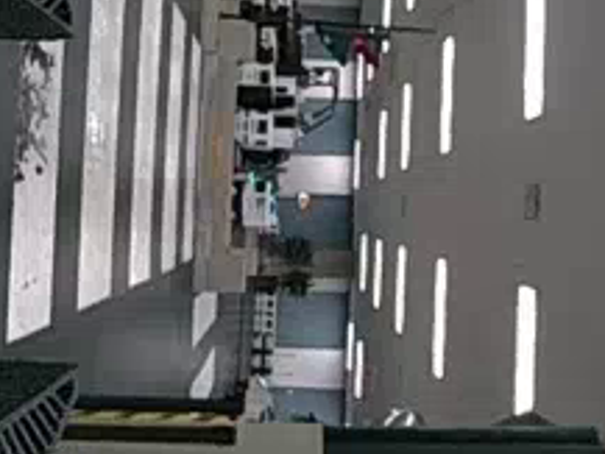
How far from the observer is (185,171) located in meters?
5.783

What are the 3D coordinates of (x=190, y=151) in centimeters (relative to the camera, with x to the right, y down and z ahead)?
(-110.3, -74.9, 596.4)

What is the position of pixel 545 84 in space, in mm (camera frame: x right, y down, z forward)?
(1607, -946, 3972)

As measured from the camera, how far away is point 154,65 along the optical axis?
432.6cm

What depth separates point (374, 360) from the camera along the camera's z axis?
10.642m

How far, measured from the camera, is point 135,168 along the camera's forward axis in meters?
3.965

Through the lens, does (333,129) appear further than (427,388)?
Yes

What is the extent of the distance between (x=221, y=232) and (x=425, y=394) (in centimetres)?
302.7

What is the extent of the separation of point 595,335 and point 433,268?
366.3 centimetres

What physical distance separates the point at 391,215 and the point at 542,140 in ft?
18.879

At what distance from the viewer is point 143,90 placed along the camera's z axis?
4.069 m

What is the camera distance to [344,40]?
661.0 centimetres

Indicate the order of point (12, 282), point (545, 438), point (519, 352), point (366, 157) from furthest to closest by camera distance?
point (366, 157) → point (519, 352) → point (12, 282) → point (545, 438)

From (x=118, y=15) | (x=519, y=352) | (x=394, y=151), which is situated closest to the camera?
(x=118, y=15)

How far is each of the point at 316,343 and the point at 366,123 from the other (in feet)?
17.269

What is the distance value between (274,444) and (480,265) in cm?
304.5

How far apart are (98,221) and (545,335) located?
9.180ft

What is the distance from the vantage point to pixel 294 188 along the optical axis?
1435.3 centimetres

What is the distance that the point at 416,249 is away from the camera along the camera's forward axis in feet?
25.707

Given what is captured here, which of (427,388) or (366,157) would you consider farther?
(366,157)

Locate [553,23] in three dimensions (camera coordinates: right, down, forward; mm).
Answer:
(1629, -1324, 3865)

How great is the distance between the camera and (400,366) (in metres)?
8.587

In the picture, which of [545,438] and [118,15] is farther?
[118,15]
